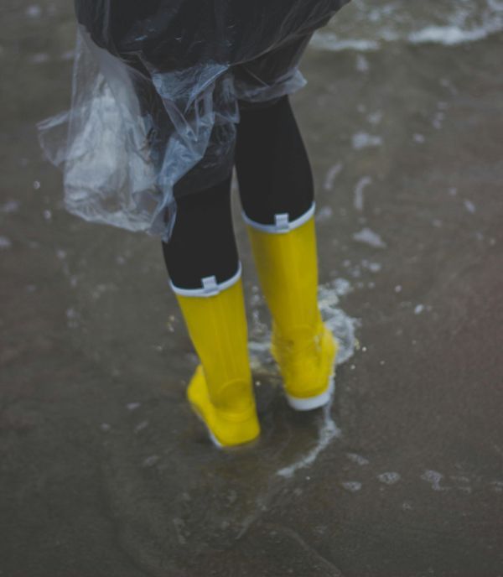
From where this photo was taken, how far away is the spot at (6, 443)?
2.28 m
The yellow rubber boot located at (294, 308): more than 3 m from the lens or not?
no
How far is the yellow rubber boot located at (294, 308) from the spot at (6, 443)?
0.59 m
